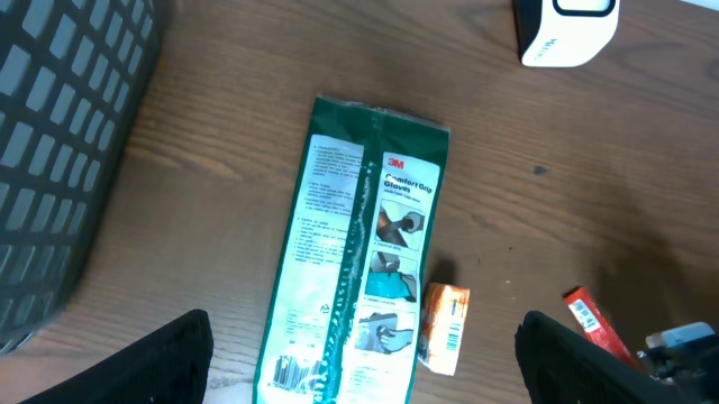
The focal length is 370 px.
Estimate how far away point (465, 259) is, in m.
0.383
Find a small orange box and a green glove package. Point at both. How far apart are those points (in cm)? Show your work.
Small orange box: pixel (445, 297), depth ~ 32.3 cm
Green glove package: pixel (338, 351), depth ~ 31.1 cm
Offset in the image plane ~ 10.3 cm
Depth offset = 32.3 - 31.1 = 1.2 cm
Straight-line distance = sqrt(offset in the image plane**2 + depth offset**2) = sqrt(10.3**2 + 1.2**2) = 10.4 cm
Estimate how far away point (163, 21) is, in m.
0.382
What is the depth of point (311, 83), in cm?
39.2
